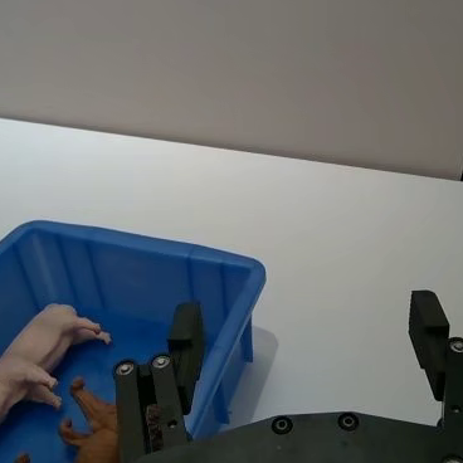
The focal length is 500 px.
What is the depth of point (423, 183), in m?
0.531
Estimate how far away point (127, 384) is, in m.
0.141
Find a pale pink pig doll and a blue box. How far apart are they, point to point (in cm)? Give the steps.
Pale pink pig doll: at (19, 375), depth ≈ 29.1 cm
Blue box: at (125, 281), depth ≈ 34.6 cm
Difference across the image ≈ 6.4 cm
Depth difference = 34.6 - 29.1 = 5.5 cm
Distance = sqrt(difference across the image^2 + depth difference^2) = sqrt(6.4^2 + 5.5^2) = 8.4 cm
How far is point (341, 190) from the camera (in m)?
0.519
